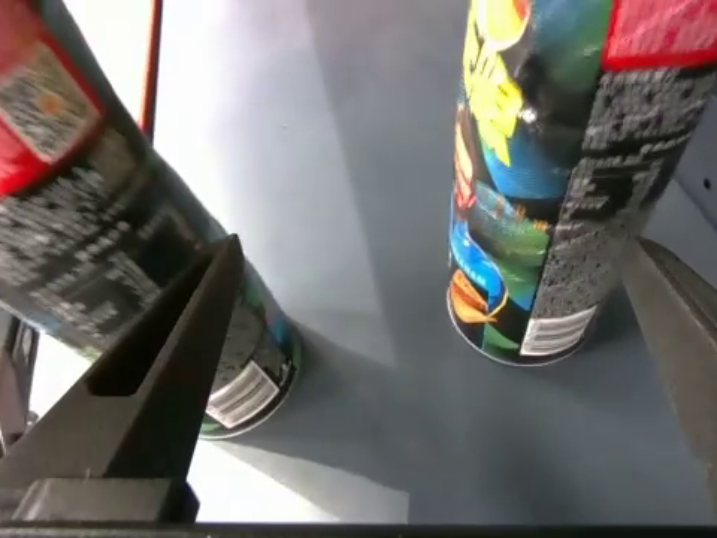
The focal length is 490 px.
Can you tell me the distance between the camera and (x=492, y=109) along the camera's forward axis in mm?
114

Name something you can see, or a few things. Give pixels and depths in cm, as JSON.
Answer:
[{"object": "back can", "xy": [557, 195], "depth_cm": 11.7}]

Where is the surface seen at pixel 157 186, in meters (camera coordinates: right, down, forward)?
(-0.048, -0.020, 0.121)

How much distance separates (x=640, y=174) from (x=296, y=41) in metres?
0.330

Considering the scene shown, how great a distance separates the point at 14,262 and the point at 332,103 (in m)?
0.257

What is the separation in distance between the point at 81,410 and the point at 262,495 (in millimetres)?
142

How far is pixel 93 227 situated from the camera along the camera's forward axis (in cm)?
10.7

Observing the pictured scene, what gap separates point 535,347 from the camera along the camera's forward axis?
193mm

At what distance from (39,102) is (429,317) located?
0.176 meters

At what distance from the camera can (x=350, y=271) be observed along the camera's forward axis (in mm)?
254

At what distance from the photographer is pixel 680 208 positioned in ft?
0.785

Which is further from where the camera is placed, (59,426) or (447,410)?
(447,410)

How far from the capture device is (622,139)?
10.0cm

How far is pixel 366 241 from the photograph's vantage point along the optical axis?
0.262 m

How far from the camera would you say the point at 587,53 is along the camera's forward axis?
0.085 metres

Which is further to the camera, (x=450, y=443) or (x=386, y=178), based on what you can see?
(x=386, y=178)

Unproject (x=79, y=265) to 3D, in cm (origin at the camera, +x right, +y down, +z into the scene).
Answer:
(-6.0, -0.1, 11.0)
